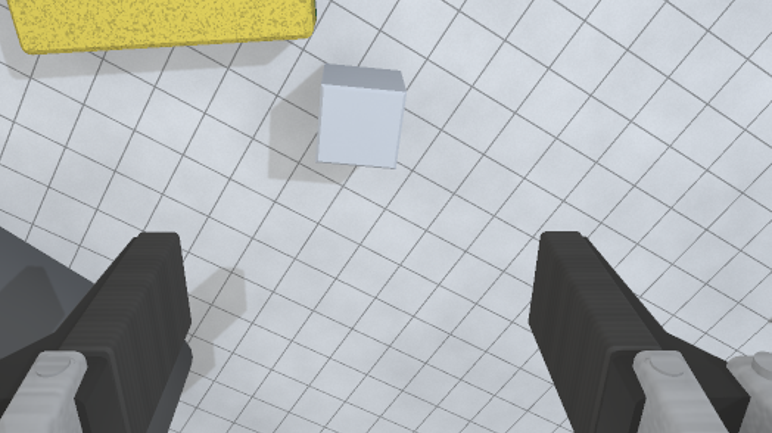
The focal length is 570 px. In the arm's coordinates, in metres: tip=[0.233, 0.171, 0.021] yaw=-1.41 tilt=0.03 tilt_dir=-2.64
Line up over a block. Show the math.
Block: at (360, 117)
Where the gripper would land: (357, 122)
Error right in the image ≈ 0.001 m
Error up in the image ≈ 0.002 m
Image right, in the arm's axes = (cos(yaw), sin(yaw)) = (cos(-1.41), sin(-1.41)) = (0.160, -0.987)
Image up, in the arm's axes = (-sin(yaw), cos(yaw)) = (0.987, 0.160)
Move = error right × image right + error up × image up = 0.001 × (0.160, -0.987) + 0.002 × (0.987, 0.160) = (0.002, -0.001) m
Target = tip + move = (0.233, 0.171) + (0.002, -0.001) = (0.235, 0.170) m
Distance to move = √(0.002² + (-0.001)²) = 0.002 m
Lined up before moving (within 0.02 m)? 0.002 < 0.02, so yes
